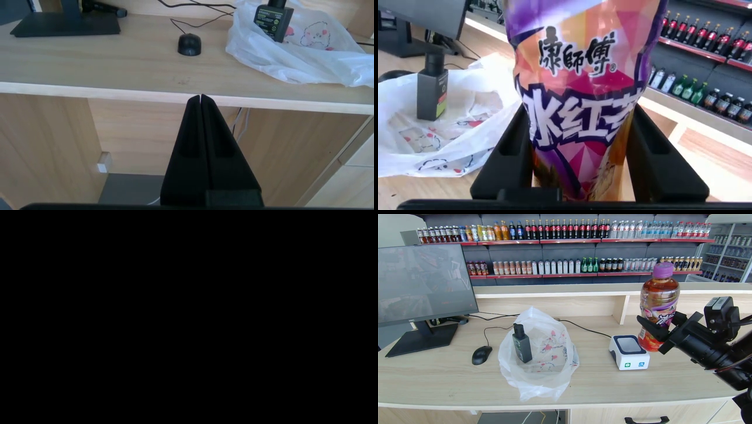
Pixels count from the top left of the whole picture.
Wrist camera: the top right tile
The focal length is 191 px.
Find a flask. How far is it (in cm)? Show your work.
Pixel: (431, 87)
Edges: (431, 120), (433, 50)
Apparent size = √((433 - 431)² + (120 - 50)²) = 70 px
Real size ≈ 14.1 cm
Distance = focal length × real size / apparent size = 191 × 14.1 / 70 = 38.5 cm
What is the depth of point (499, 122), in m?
0.36
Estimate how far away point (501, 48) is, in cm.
70.4
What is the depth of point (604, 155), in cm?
8.3
